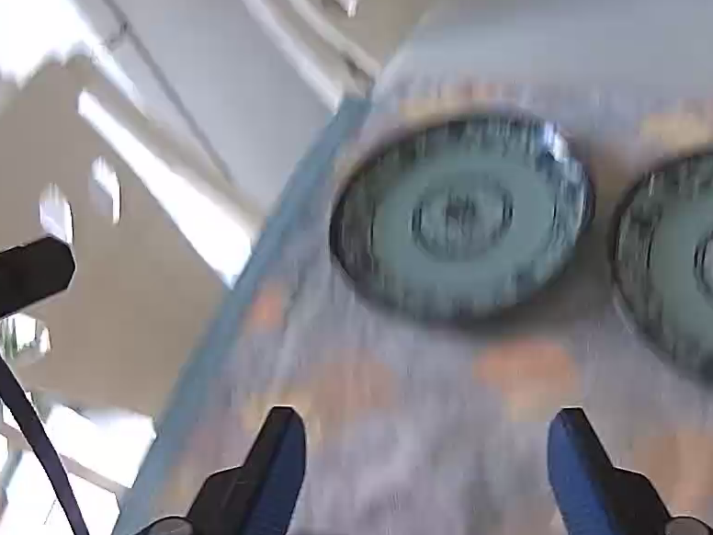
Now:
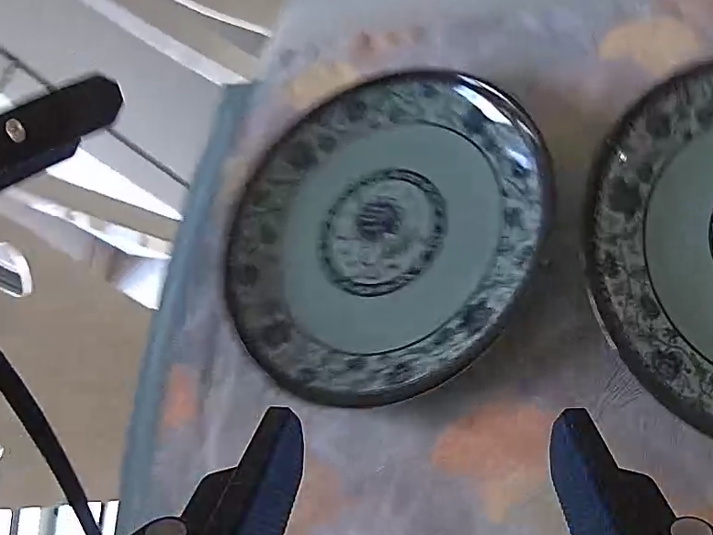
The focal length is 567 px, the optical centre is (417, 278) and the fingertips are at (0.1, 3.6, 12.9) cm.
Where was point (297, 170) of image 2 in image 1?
[402, 165]
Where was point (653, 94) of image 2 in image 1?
[672, 164]
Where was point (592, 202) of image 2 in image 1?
[617, 222]
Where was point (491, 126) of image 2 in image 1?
[555, 163]
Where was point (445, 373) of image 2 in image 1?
[494, 314]
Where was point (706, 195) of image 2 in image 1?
[696, 231]
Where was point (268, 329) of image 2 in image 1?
[362, 263]
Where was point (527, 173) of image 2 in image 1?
[577, 196]
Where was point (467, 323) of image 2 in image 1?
[517, 283]
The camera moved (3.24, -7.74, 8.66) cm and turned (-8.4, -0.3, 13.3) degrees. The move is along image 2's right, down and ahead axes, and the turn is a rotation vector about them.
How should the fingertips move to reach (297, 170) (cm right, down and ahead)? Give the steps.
In image 1: (402, 165)
Lens distortion: small
Without the rotation = (402, 165) rotated by (8.4, 0.3, -13.3) degrees = (368, 83)
Shift in y = 83 - 170 = -87 px
Pixels from centre = 83 - 278 = -195 px
Depth = (focal length * move down - pixels from centre * move ahead) / shift = (567 * (-7.74) - (-195) * 8.66) / (-87) = (-4388.58 - (-1688.7)) / (-87) = -2699.88 / (-87) = 31.0 cm
Right of the camera ~ -6.8 cm
Down from the camera ~ -6.1 cm
From the fingertips = (right, down, depth) - fingertips = (-6.8, -6.1, 31.0) - (0.1, 3.6, 12.9) = (-6.9, -9.7, 18.1) cm
Would the fingertips close on that exact spot? no
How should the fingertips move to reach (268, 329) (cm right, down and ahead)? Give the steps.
In image 1: (362, 263)
Lens distortion: small
Without the rotation = (362, 263) rotated by (8.4, 0.3, -13.3) degrees = (353, 193)
Shift in y = 193 - 329 = -136 px
Pixels from centre = 193 - 278 = -85 px
Depth = (focal length * move down - pixels from centre * move ahead) / shift = (567 * (-7.74) - (-85) * 8.66) / (-136) = (-4388.58 - (-736.1)) / (-136) = -3652.48 / (-136) = 26.9 cm
Right of the camera ~ -7.2 cm
Down from the camera ~ 2.5 cm
From the fingertips = (right, down, depth) - fingertips = (-7.2, 2.5, 26.9) - (0.1, 3.6, 12.9) = (-7.3, -1.1, 14.0) cm
Would the fingertips close on that exact spot? no
